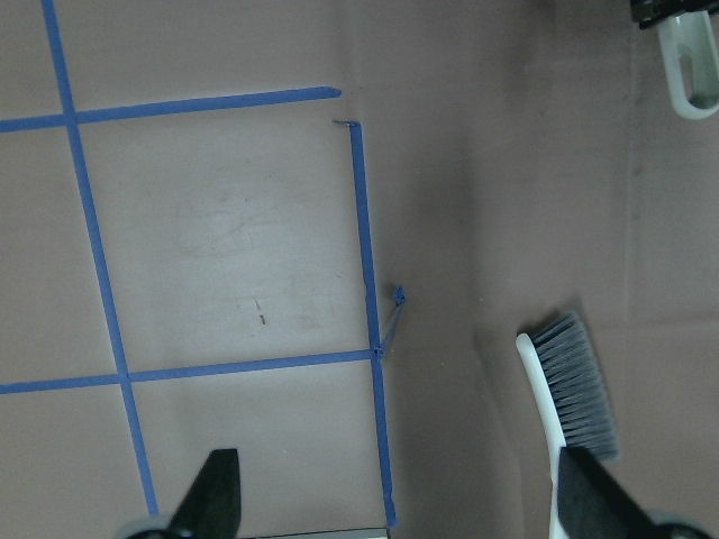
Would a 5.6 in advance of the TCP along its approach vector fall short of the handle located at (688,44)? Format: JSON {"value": true}
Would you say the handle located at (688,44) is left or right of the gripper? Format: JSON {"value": "right"}
